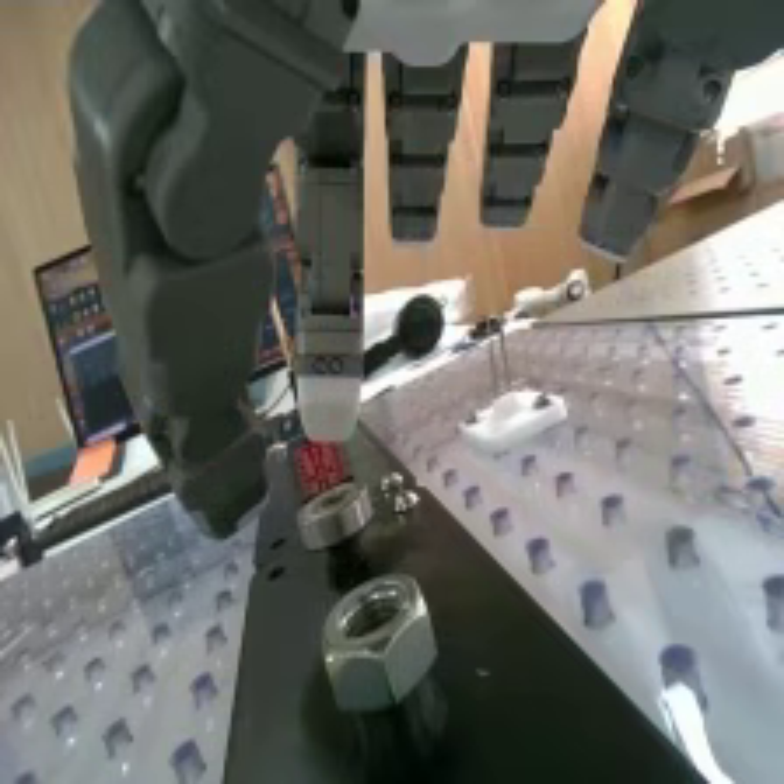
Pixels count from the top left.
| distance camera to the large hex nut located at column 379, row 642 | 76 millimeters. |
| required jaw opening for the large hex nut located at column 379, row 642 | 18 millimeters. |
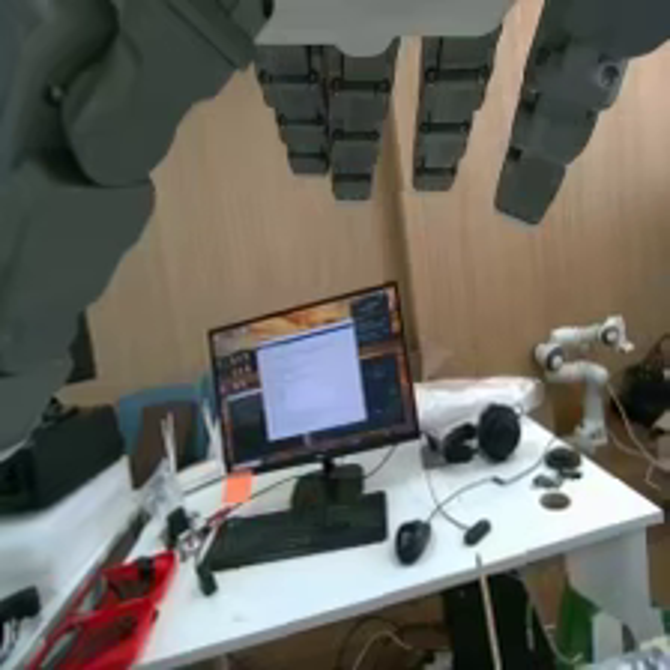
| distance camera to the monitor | 1100 millimeters. |
